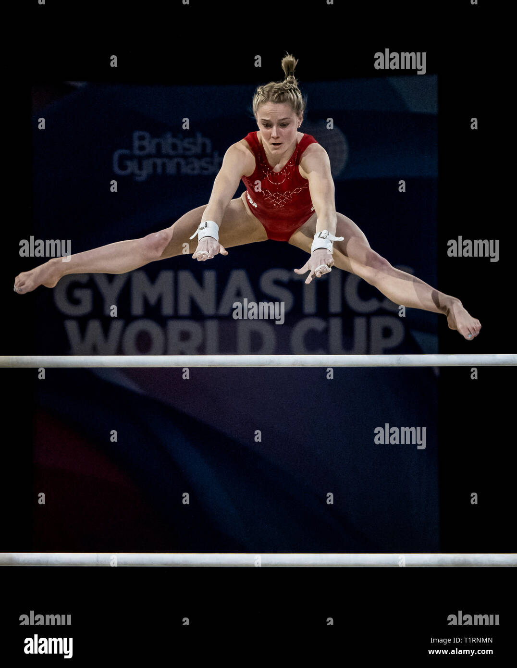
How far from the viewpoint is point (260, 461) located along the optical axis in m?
6.02

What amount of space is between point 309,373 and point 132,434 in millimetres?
874

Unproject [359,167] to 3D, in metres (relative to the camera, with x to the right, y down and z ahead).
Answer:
(0.46, -0.77, 5.99)

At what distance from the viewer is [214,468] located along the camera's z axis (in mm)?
6031

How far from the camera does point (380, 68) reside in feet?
19.6

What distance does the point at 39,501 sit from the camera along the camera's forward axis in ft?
20.2

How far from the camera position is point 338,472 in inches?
236

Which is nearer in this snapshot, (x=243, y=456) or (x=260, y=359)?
(x=260, y=359)

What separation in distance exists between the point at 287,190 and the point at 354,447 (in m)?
1.22

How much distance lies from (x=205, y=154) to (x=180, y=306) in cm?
72

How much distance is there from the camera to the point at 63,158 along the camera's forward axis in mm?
6113

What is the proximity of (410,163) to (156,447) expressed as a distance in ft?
5.79

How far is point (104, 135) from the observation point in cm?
608

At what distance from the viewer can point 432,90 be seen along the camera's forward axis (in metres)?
5.98

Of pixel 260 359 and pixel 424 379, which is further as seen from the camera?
pixel 424 379

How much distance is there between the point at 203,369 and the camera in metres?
6.11

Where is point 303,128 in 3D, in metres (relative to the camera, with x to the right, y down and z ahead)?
(0.21, -0.95, 5.99)

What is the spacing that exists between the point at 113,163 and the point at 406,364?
6.17 ft

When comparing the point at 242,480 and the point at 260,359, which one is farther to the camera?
the point at 242,480

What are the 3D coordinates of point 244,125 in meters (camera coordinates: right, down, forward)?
(-0.06, -0.97, 6.02)

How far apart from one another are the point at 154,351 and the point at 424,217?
1.39m
